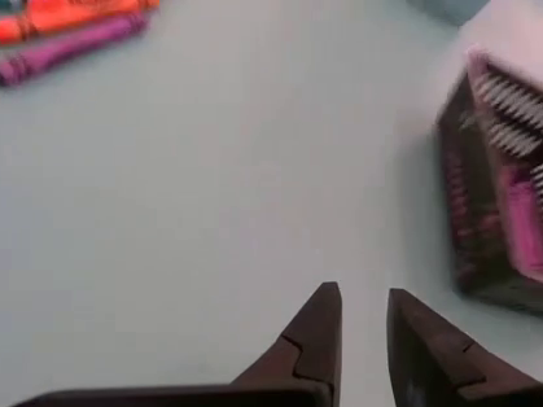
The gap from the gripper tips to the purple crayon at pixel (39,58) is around seven inches.
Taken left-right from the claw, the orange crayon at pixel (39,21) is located five inches left.
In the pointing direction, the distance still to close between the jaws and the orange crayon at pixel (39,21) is four inches.
